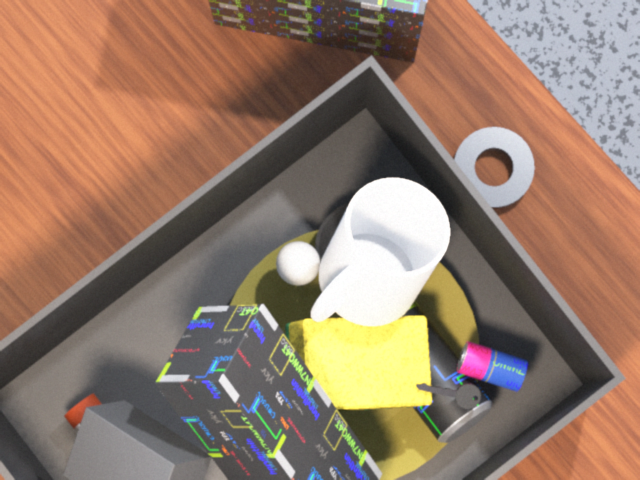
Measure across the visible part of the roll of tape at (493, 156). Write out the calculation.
Actual size ≈ 6.5 cm
Edges: (474, 132), (523, 194)
Apparent size = sqrt((523 - 474)^2 + (194 - 132)^2) = 79 px
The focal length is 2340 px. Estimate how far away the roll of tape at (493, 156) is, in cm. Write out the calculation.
Depth = focal length * actual size / apparent size = 2340 * 6.5 / 79 = 192.5 cm
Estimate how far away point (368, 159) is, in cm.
193.1
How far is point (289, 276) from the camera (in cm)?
184.3
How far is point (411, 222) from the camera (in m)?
1.780
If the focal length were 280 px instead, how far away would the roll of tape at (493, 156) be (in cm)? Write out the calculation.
Depth = focal length * actual size / apparent size = 280 * 6.5 / 79 = 23.0 cm
